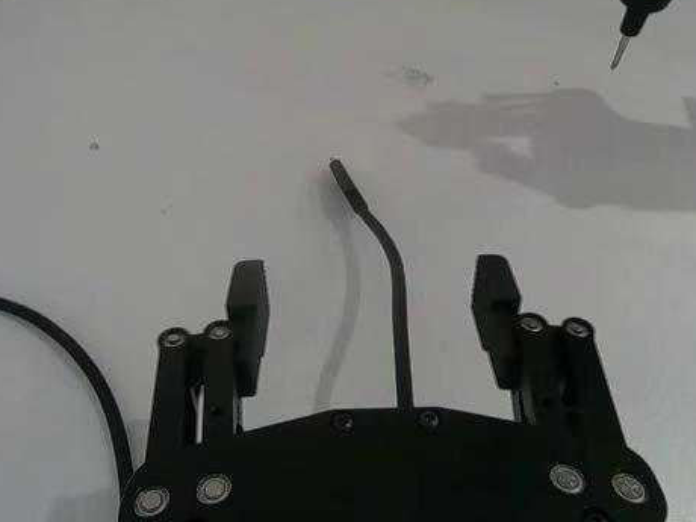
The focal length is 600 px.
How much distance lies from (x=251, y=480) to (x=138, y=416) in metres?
0.135

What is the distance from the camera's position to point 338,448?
111 mm

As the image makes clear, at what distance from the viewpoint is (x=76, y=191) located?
0.299 metres

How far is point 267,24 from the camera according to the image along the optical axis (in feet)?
1.328

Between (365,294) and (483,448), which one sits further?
(365,294)

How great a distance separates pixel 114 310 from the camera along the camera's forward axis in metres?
0.253

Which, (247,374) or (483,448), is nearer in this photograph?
(483,448)

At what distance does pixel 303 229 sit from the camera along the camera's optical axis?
0.934 ft

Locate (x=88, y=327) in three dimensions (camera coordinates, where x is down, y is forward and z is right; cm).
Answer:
(2.8, 24.8, -10.8)

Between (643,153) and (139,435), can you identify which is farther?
(643,153)

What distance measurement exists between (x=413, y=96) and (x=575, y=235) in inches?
5.14

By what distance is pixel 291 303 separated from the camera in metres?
0.259

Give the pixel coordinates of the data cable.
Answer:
(392, 267)

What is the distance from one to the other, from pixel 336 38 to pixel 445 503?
1.149 ft

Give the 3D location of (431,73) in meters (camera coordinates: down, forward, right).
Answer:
(-0.118, 0.370, 0.053)

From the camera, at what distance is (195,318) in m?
0.252

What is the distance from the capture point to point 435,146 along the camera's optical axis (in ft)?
1.068

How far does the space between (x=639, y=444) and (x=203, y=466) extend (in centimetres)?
17.9
